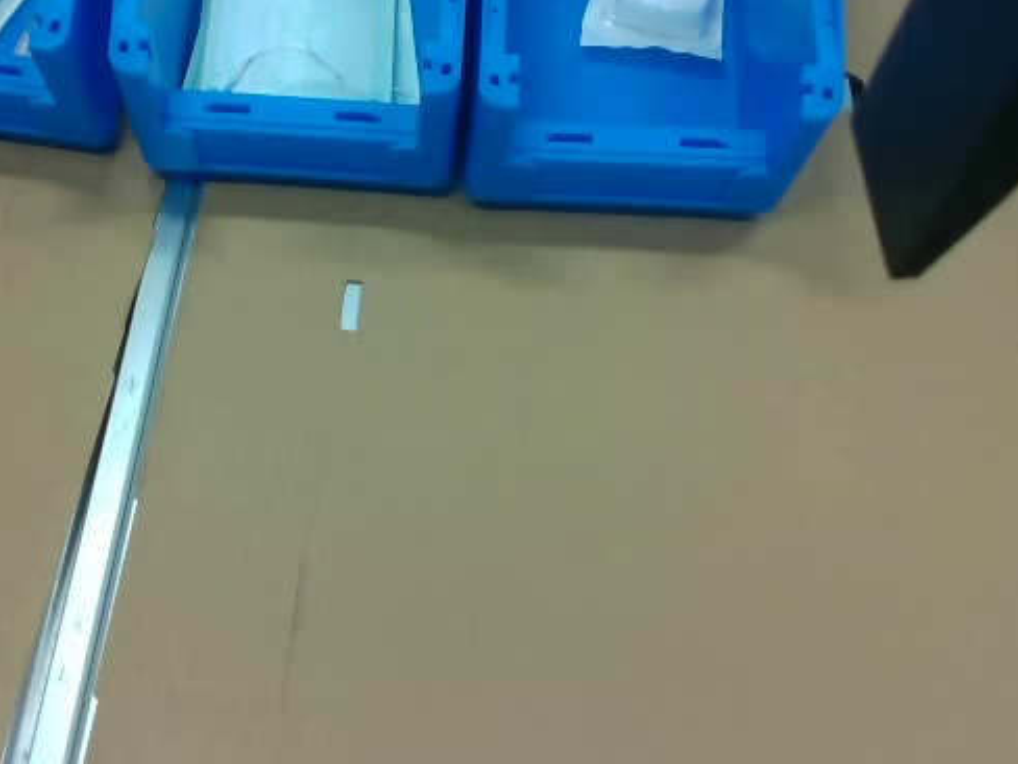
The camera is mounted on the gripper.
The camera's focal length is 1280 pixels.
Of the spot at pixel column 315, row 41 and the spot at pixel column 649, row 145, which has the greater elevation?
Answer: The spot at pixel column 649, row 145.
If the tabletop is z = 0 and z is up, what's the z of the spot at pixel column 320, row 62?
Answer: 1.2 inches.
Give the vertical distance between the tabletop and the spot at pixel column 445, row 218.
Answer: 0.0 inches.
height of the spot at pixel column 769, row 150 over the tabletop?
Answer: 2.4 inches.
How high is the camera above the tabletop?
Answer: 20.1 inches.
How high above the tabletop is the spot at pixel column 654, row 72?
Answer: 0.7 inches.
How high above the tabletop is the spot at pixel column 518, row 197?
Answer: 0.7 inches.
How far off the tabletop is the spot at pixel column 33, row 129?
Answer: 0.8 inches.
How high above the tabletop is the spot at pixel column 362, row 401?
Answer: 0.0 inches.
